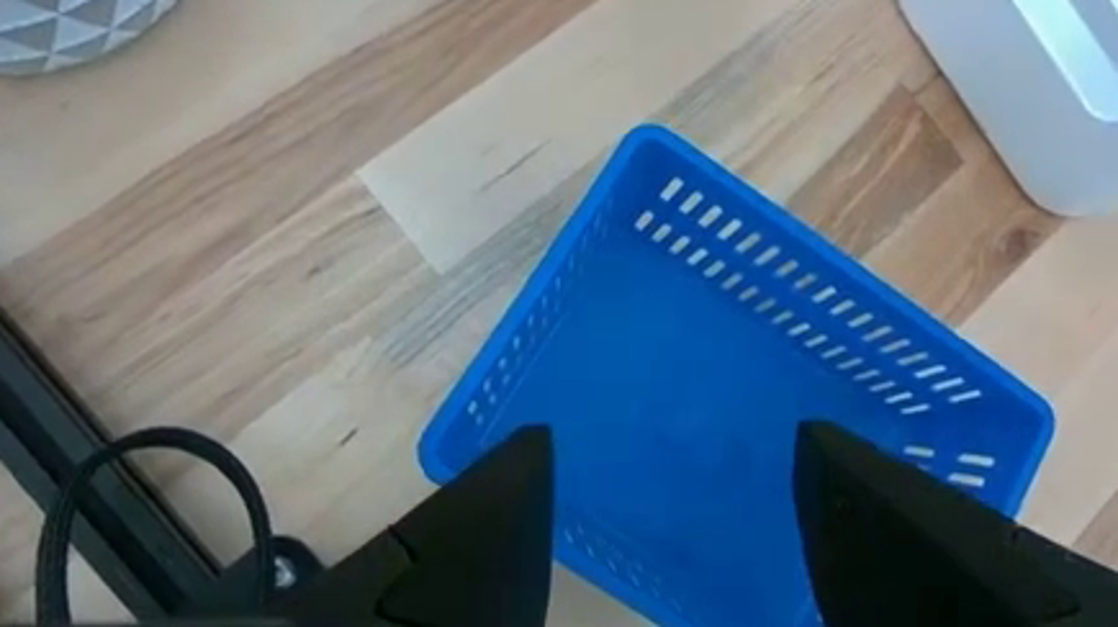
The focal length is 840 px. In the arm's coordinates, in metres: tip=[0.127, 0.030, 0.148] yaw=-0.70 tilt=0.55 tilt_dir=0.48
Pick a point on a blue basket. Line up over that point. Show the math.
Blue basket: pixel (700, 332)
Where the gripper would land: (514, 454)
Gap right in the image ≈ 0.062 m
Gap up in the image ≈ 0.041 m
Image right, in the arm's axes = (cos(yaw), sin(yaw)) = (cos(-0.70), sin(-0.70)) = (0.765, -0.644)
Image up, in the arm's axes = (-sin(yaw), cos(yaw)) = (0.644, 0.765)
Move = gap right × image right + gap up × image up = 0.062 × (0.765, -0.644) + 0.041 × (0.644, 0.765) = (0.074, -0.009) m
Target = tip + move = (0.127, 0.030) + (0.074, -0.009) = (0.201, 0.021) m
Length of the move = √(0.074² + (-0.009)²) = 0.075 m
Lined up already (within 0.02 m)? 0.075 ≥ 0.02, so no
